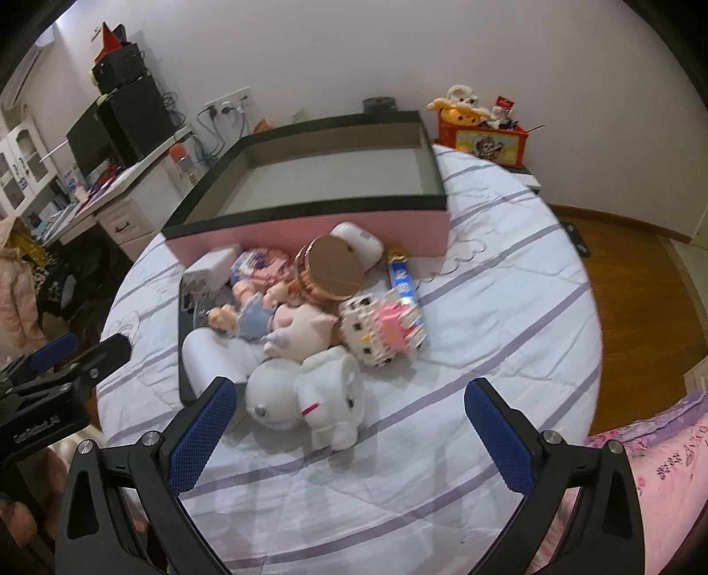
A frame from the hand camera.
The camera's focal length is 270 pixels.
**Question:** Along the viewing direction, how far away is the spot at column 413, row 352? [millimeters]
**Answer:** 161 millimeters

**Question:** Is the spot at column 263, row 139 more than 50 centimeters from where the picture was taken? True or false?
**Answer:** False

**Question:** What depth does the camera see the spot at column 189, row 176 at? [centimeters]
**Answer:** 92.7 centimeters

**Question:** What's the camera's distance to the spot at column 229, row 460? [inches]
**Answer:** 5.8 inches

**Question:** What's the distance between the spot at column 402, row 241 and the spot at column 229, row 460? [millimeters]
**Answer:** 207 millimeters

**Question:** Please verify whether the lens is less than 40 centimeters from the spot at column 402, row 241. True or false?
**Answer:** True

